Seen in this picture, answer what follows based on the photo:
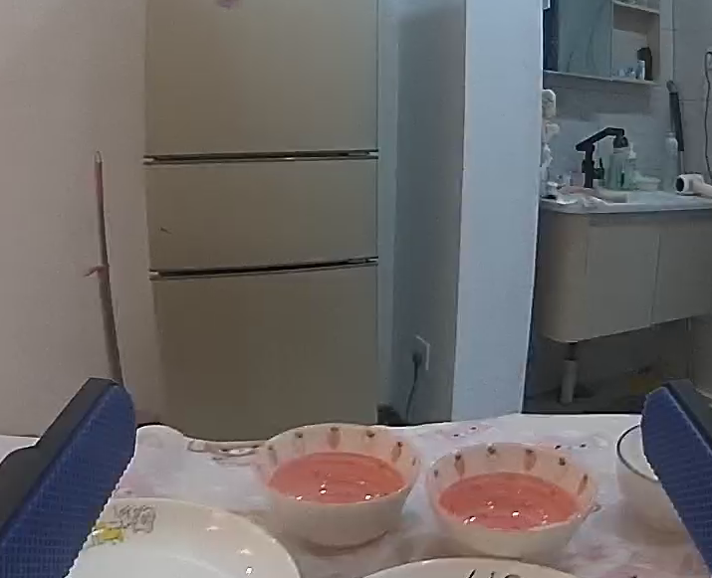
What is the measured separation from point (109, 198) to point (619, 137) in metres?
1.61

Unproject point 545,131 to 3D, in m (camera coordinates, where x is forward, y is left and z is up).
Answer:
(1.603, -0.526, 0.430)

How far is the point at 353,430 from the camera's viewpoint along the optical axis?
0.49 meters

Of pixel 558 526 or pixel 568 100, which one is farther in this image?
pixel 568 100

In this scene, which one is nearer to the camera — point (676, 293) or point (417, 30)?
point (417, 30)

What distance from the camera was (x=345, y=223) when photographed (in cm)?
136.5

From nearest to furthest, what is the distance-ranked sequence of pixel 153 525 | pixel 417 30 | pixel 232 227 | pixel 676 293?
1. pixel 153 525
2. pixel 232 227
3. pixel 417 30
4. pixel 676 293

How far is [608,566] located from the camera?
1.243 ft

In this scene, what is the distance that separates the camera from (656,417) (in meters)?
0.10

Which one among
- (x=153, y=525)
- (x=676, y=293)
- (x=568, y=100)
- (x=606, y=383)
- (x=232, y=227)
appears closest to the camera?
(x=153, y=525)

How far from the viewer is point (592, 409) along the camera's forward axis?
215.0cm

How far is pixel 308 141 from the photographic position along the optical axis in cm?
129.4

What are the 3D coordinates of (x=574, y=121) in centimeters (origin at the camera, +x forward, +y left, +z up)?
(205.6, -79.0, 59.3)

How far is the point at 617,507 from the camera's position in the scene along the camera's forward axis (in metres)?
0.45

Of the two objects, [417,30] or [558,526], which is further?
[417,30]

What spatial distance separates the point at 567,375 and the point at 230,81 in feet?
5.45

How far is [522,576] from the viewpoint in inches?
13.69

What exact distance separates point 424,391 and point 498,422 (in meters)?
1.25

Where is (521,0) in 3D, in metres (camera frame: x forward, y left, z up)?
(1.435, -0.433, 0.750)

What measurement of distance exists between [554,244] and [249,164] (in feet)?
3.06

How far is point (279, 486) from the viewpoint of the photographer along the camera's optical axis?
451mm

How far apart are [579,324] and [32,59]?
69.85 inches

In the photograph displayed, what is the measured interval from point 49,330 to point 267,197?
0.87 meters
